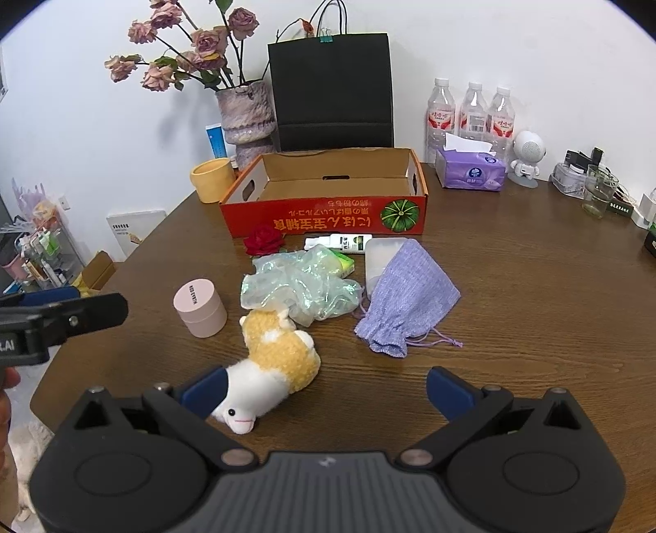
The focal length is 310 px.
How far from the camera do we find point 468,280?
384mm

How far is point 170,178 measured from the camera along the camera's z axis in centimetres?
91.1

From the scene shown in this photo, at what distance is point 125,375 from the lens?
1.070 ft

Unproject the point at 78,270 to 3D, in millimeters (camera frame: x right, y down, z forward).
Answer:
(-1582, -164, 1452)

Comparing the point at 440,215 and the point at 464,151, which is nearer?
the point at 440,215

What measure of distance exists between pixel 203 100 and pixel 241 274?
0.627 meters

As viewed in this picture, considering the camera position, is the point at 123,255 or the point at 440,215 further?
the point at 123,255

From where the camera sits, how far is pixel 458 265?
40.8 centimetres

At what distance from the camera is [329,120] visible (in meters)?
0.573

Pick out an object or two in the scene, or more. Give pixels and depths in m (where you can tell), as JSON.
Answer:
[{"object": "pink round jar", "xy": [199, 302], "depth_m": 0.330}, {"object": "purple drawstring pouch", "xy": [405, 295], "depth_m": 0.317}, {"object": "white spray bottle", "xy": [340, 242], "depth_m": 0.427}, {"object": "purple tissue pack", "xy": [469, 174], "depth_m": 0.539}, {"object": "yellow-and-white plush toy", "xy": [273, 369], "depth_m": 0.260}, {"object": "glass", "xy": [599, 196]}]

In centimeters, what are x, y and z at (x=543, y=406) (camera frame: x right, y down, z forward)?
(6.2, 3.2, 6.7)

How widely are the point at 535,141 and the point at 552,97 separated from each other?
0.485 feet

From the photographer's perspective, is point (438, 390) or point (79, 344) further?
point (79, 344)

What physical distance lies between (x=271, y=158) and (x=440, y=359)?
548 millimetres

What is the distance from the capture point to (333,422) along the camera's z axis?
27.2 cm

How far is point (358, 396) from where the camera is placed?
28.8cm

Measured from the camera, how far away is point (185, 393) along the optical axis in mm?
91

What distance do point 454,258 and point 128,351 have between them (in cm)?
48.4
